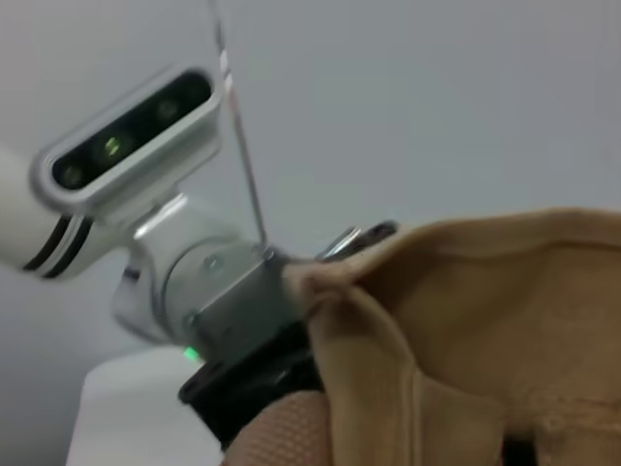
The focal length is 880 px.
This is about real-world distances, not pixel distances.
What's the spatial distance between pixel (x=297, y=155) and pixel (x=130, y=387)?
Approx. 0.254 m
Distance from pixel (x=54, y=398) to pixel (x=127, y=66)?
Approx. 0.314 m
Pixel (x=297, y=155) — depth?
Approx. 0.819 m
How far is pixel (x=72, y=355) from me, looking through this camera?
Approx. 0.819 m
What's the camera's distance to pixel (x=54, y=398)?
Approx. 0.832 m
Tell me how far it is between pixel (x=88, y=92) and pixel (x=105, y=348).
Approx. 0.233 m
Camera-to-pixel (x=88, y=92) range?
Approx. 0.774 m
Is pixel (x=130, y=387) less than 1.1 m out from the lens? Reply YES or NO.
YES
